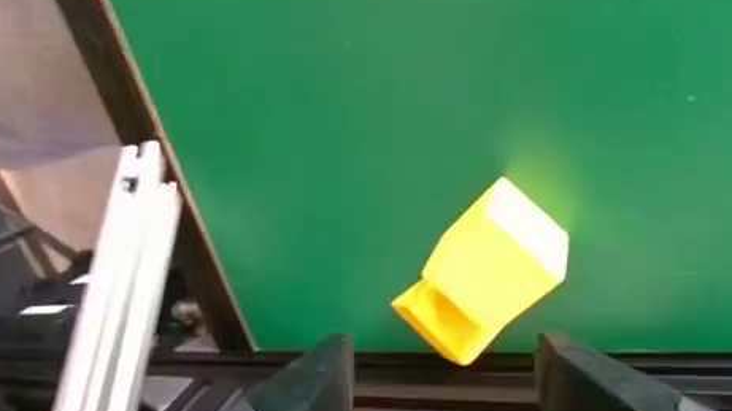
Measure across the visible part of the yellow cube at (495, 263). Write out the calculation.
Real size ≈ 5.8 cm
Endpoints: (423, 335), (545, 214)
Apparent size = sqrt((545 - 423)^2 + (335 - 214)^2) = 172 px
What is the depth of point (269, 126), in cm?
18.5
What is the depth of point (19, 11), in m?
0.348
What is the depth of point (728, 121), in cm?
13.8
